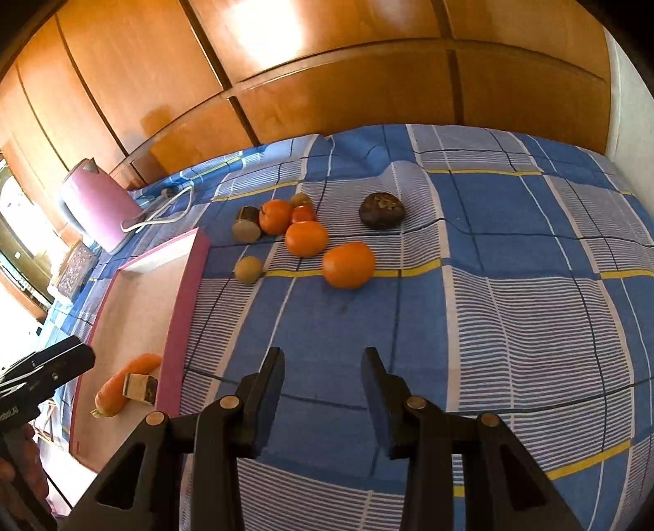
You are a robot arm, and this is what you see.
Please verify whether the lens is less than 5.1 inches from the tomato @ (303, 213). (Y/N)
N
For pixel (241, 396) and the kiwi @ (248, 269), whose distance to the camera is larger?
the kiwi @ (248, 269)
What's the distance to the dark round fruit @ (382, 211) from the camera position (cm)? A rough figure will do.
22 centimetres
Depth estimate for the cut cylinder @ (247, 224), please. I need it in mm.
266 millimetres
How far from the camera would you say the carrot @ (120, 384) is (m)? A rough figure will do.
0.16 metres
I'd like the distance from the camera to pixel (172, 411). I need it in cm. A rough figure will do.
15 centimetres
